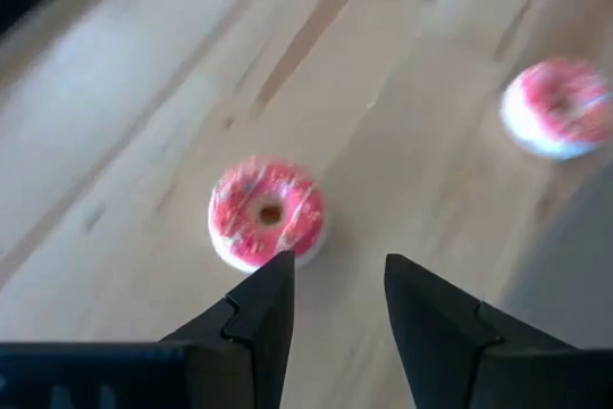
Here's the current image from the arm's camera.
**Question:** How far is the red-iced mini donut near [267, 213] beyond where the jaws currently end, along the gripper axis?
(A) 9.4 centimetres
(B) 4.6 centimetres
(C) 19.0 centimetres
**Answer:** B

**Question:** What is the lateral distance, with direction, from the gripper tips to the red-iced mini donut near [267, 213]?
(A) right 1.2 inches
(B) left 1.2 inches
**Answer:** B

